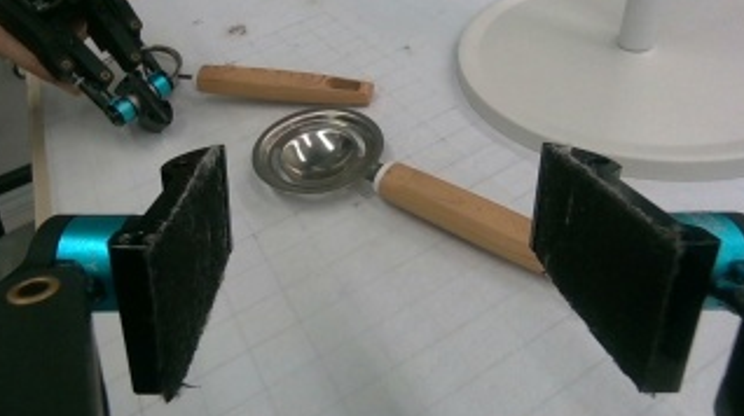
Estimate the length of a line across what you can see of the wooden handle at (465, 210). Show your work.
Physical size: about 2.0 cm
Opposite edges: (454, 236), (473, 195)
Size in the image = sqrt((473 - 454)^2 + (236 - 195)^2) = 45 px
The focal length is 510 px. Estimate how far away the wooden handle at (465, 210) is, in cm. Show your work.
Depth = focal length * physical size / size in the image = 510 * 2.0 / 45 = 22.7 cm
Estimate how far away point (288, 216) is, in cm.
26.7
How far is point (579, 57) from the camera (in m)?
0.31
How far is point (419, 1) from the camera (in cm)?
42.2
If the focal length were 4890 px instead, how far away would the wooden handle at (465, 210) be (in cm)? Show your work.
Depth = focal length * physical size / size in the image = 4890 * 2.0 / 45 = 217.3 cm
